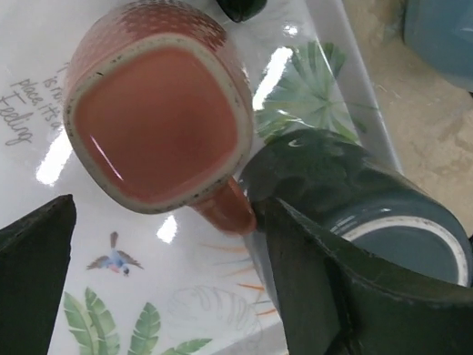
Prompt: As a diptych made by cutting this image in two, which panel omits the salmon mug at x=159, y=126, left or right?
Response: right

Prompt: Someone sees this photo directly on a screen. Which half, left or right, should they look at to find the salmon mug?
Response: left

